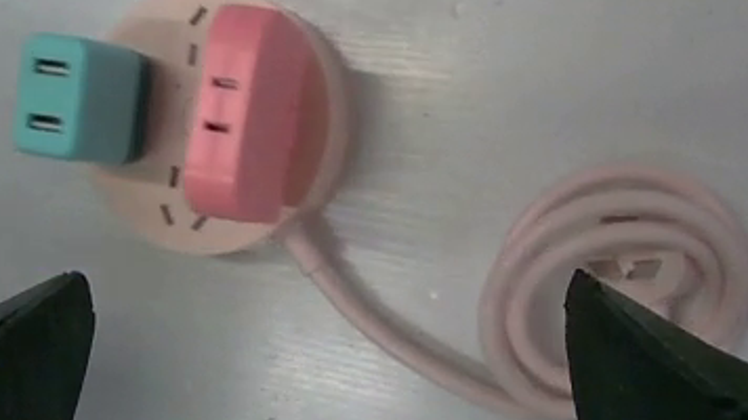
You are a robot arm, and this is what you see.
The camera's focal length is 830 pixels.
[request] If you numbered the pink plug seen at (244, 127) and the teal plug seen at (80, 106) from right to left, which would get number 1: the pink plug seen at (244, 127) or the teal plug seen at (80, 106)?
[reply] the pink plug
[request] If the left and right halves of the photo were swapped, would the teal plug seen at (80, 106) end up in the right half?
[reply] yes
